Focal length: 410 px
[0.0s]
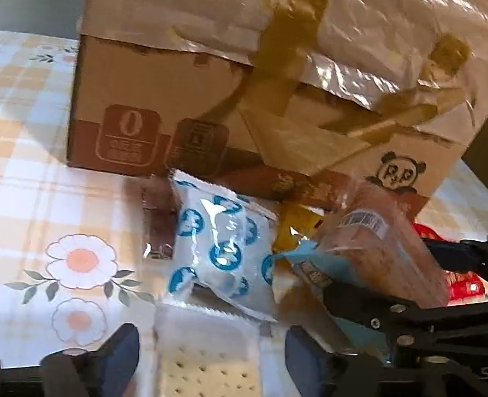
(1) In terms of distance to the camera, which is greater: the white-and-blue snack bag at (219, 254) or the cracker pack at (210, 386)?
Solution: The white-and-blue snack bag
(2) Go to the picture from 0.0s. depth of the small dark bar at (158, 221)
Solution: 23.7 cm
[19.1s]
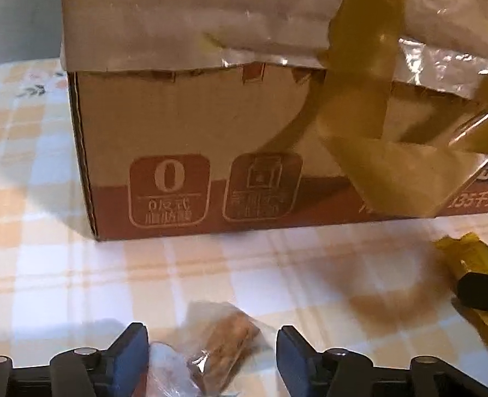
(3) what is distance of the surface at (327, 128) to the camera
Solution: 16.4 cm
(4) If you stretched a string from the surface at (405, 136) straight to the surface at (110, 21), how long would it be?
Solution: 13.8 cm
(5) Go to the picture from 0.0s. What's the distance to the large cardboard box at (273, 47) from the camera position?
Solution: 21.4 cm
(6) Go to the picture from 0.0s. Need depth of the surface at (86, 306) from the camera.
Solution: 17.8 cm
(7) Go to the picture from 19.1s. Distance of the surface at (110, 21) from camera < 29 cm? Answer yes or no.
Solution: Yes
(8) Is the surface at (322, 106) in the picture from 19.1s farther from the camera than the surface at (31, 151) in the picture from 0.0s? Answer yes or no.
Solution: No
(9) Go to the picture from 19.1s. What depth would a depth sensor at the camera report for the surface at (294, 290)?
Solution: 18.9 cm
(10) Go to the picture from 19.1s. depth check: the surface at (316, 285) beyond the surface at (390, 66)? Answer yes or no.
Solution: Yes
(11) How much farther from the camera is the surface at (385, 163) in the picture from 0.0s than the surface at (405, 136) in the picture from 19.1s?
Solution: 10.4 cm
